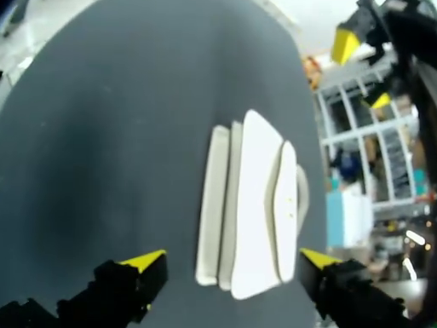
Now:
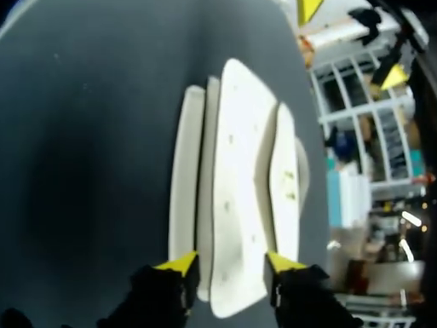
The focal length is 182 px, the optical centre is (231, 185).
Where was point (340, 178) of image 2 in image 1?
[342, 199]
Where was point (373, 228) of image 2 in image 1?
[376, 248]
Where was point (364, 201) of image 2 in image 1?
[366, 221]
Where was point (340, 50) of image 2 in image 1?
[347, 71]
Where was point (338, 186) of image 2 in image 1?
[340, 206]
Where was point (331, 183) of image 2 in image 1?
[331, 204]
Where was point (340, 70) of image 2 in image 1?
[347, 90]
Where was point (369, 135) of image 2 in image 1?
[373, 156]
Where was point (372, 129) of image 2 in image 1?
[377, 149]
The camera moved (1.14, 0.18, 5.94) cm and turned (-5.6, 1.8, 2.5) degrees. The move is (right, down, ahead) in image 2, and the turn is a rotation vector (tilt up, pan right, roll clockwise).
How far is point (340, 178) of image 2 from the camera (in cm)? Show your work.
In image 1: (342, 199)
Lens distortion: too large to triangulate
Depth ≈ 144.6 cm
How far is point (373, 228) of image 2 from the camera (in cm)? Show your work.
In image 1: (376, 248)
Lens distortion: too large to triangulate
Depth ≈ 291.4 cm
